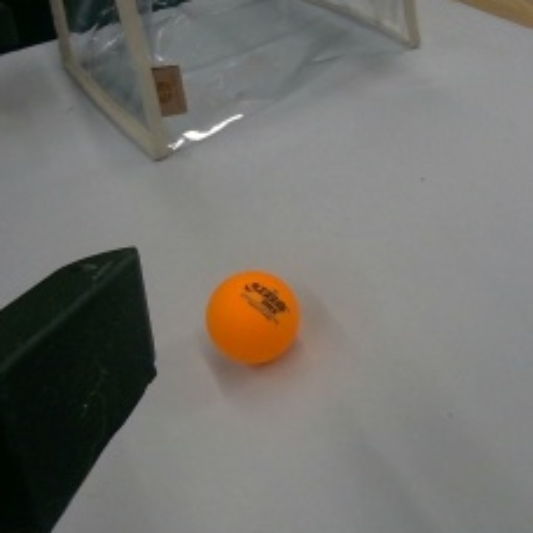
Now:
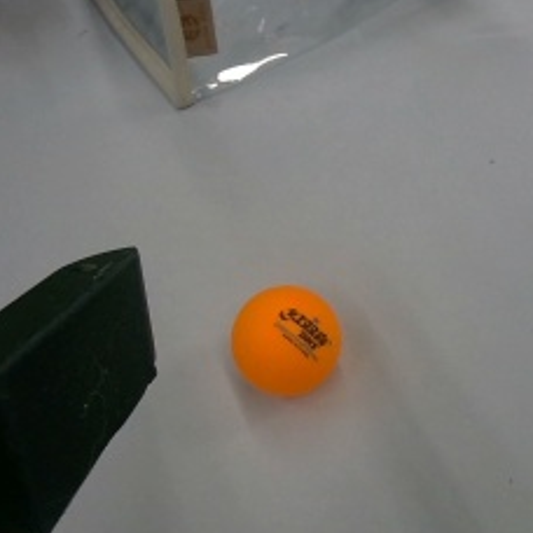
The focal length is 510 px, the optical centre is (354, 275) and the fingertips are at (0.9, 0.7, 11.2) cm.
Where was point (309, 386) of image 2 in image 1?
[273, 352]
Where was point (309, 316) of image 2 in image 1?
[270, 288]
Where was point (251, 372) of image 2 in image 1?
[223, 342]
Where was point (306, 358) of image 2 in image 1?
[268, 321]
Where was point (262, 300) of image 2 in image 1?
[230, 281]
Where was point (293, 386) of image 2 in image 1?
[259, 352]
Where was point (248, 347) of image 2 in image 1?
[220, 317]
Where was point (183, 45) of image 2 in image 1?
[158, 106]
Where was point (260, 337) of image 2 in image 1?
[229, 308]
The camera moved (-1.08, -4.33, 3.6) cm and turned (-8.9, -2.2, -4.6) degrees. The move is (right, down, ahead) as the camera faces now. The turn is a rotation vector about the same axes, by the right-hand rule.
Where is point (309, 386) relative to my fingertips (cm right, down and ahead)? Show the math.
In image 1: (273, 352)
Lens distortion: small
Without the rotation = (273, 352) rotated by (8.9, 2.2, 4.6) degrees = (291, 266)
Shift in y = 266 − 386 = -120 px
Pixels from centre = 266 − 275 = -9 px
Depth = (focal length × move down − pixels from centre × move ahead) / shift = (510 × (-4.33) − (-9) × 3.6) / (-120) = (-2208.3 − (-32.4)) / (-120) = -2175.9 / (-120) = 18.1 cm
Right of the camera = (x − centre x) × depth / focal length = (309 − 354) × 18.1 / 510 = -1.6 cm
Down from the camera = (y − centre y) × depth / focal length = (386 − 275) × 18.1 / 510 = 3.9 cm
From the fingertips = (right, down, depth) − fingertips = (-1.6, 3.9, 18.1) − (0.9, 0.7, 11.2) = (-2.5, 3.2, 6.9) cm
Between the fingers? no
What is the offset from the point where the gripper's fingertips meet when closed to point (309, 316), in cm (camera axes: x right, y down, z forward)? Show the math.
In image 1: (270, 288)
Lens distortion: small
Without the rotation = (270, 288) rotated by (8.9, 2.2, 4.6) degrees = (292, 203)
Shift in y = 203 − 316 = -113 px
Pixels from centre = 203 − 275 = -72 px
Depth = (focal length × move down − pixels from centre × move ahead) / shift = (510 × (-4.33) − (-72) × 3.6) / (-113) = (-2208.3 − (-259.2)) / (-113) = -1949.1 / (-113) = 17.2 cm
Right of the camera = (x − centre x) × depth / focal length = (309 − 354) × 17.2 / 510 = -1.5 cm
Down from the camera = (y − centre y) × depth / focal length = (316 − 275) × 17.2 / 510 = 1.4 cm
From the fingertips = (right, down, depth) − fingertips = (-1.5, 1.4, 17.2) − (0.9, 0.7, 11.2) = (-2.4, 0.7, 6.0) cm
Between the fingers? no
